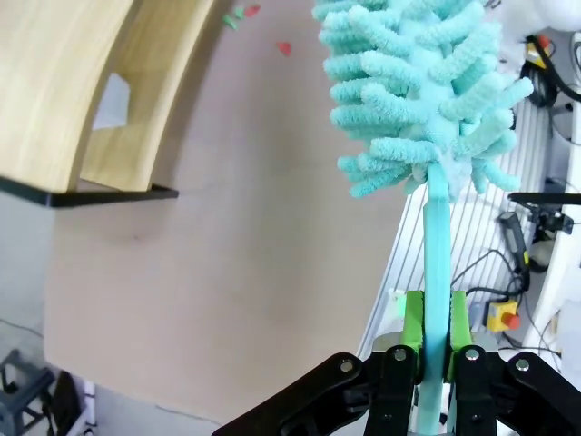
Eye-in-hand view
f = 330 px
Depth to the point at column 251, row 90, please. Answer in cm. I'd estimate 51.2 cm.
Camera-to-point at column 191, row 121 range in cm? Close to 48.3 cm.
If I'm looking through this camera, how far away is the point at column 223, row 350 in cm? It's roughly 50.1 cm from the lens.
Please tell me the depth of the point at column 349, row 91 as seen from the camera. Answer in cm. Around 13.1 cm.
closest to cam between the point at column 478, row 302 and the point at column 236, row 16? The point at column 236, row 16 is in front.
Find the distance between the point at column 238, row 202 and the camera. Answer in cm. Depth: 50.8 cm.
